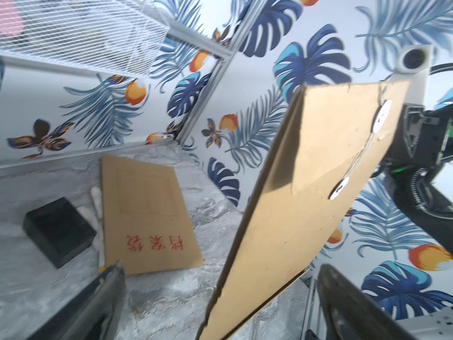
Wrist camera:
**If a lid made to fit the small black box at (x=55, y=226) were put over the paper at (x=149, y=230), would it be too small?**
yes

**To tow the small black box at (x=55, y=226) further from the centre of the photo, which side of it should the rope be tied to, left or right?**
left

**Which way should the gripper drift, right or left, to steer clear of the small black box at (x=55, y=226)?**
right

